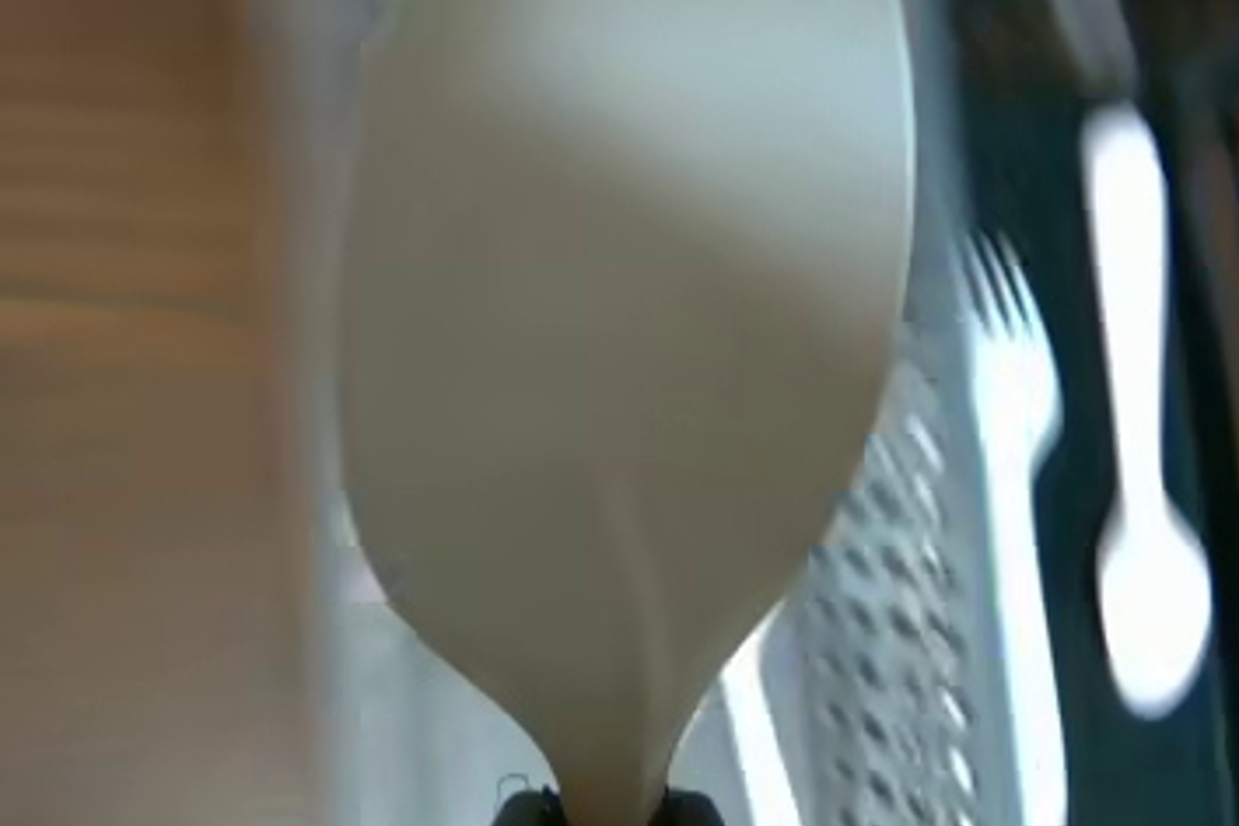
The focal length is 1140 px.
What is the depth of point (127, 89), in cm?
28.4
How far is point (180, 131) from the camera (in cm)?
28.6
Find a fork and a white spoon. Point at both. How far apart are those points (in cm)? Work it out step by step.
Fork: pixel (1016, 372), depth ~ 31.2 cm
White spoon: pixel (1156, 589), depth ~ 31.6 cm
Offset in the image plane ~ 7.3 cm
Depth offset = 31.6 - 31.2 = 0.4 cm
Distance = sqrt(offset in the image plane**2 + depth offset**2) = sqrt(7.3**2 + 0.4**2) = 7.3 cm
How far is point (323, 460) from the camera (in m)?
0.29
